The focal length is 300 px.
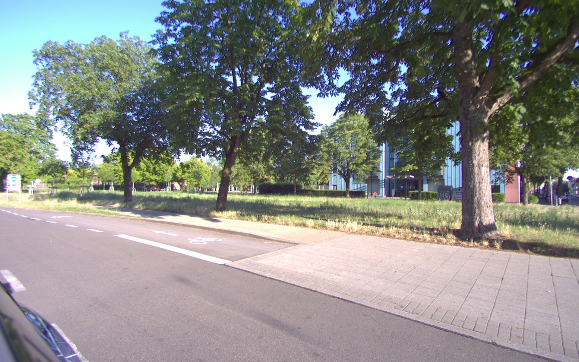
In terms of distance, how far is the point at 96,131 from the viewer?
19.0 m

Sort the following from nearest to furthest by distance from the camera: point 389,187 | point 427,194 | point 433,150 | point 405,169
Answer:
point 433,150 < point 405,169 < point 427,194 < point 389,187

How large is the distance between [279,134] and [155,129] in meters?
11.4

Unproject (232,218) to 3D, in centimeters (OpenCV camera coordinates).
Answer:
(-207, 149, 1198)

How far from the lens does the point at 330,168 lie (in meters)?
36.0

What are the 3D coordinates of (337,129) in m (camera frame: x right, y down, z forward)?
(6.36, -5.92, 36.17)

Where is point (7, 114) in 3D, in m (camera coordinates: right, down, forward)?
(-40.93, -9.39, 44.42)

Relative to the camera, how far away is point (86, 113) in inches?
693

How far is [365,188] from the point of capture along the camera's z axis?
5013cm

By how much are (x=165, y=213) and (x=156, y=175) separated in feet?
207

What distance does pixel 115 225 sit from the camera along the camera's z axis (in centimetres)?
1073

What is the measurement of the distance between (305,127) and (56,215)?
42.4ft

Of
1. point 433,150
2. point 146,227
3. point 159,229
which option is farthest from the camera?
point 433,150

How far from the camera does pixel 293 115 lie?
1203 cm

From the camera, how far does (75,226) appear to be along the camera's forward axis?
35.0 feet

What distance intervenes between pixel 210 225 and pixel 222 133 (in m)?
6.49

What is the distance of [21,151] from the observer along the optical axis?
43.9 meters

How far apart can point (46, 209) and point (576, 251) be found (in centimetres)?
2261

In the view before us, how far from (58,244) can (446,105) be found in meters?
12.8

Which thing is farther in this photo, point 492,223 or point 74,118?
point 74,118

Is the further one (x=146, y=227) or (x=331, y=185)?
(x=331, y=185)

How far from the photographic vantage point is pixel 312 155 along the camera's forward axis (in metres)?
13.6

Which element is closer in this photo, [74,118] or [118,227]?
[118,227]
